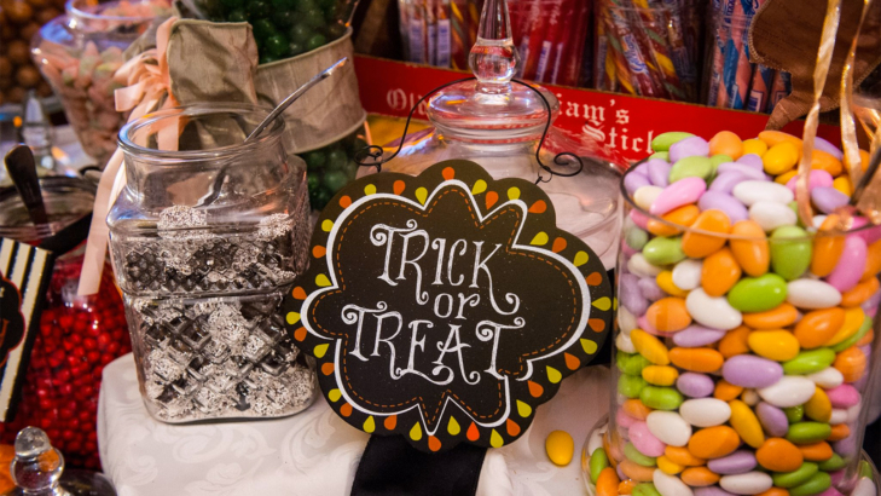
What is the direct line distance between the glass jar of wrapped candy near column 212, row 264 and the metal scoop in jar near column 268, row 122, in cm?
9.6 cm
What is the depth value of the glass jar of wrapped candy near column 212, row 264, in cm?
67.6 cm
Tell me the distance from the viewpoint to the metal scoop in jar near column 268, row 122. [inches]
27.2 in
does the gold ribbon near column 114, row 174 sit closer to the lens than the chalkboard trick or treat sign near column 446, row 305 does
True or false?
false
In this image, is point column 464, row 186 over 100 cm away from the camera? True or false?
false
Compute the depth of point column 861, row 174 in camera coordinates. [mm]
566 mm
